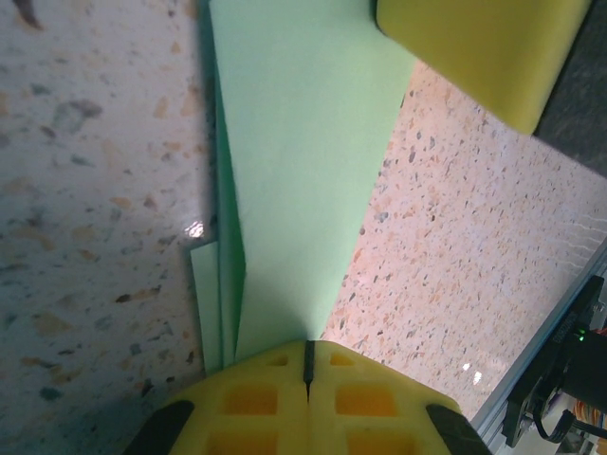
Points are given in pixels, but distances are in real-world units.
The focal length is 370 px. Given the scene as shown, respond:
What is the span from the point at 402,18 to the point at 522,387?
12.62 inches

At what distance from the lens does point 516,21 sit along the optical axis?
0.053 m

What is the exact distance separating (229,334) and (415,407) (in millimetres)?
38

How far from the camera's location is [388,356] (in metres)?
0.128

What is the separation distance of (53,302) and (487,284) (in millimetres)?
174

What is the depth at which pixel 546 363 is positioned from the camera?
0.309 metres

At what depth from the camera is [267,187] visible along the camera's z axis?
71 mm

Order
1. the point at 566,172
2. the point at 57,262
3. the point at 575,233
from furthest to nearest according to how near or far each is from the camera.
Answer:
the point at 575,233 > the point at 566,172 > the point at 57,262

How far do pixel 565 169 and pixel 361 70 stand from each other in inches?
7.34

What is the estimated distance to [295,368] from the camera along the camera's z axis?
0.246 ft

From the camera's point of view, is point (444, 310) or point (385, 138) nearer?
point (385, 138)

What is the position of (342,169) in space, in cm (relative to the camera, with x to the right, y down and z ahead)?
(0.9, -1.3, 8.2)

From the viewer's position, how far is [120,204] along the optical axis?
0.180 ft

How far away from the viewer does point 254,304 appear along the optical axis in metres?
0.077

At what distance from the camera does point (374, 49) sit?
0.077 m

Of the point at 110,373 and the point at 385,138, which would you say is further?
the point at 385,138

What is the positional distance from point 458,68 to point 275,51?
32 mm

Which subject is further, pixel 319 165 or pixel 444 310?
pixel 444 310

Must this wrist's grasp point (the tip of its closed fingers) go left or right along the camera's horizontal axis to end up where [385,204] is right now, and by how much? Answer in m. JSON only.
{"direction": "right", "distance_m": 0.021}

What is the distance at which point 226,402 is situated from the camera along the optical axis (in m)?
0.066

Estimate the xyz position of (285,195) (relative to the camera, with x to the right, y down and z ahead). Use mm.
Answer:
(-4, -6, 74)

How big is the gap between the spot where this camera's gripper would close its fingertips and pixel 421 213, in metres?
0.056

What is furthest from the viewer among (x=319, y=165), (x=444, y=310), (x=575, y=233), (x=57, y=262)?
(x=575, y=233)

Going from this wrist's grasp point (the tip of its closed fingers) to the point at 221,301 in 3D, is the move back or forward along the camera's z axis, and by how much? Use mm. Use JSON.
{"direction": "back", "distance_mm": 21}

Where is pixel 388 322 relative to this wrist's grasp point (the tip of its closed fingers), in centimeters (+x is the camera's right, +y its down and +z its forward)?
(2.7, -0.3, 2.8)

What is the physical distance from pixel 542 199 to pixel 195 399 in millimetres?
197

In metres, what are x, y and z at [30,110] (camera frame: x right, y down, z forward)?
(-0.033, -0.014, 0.045)
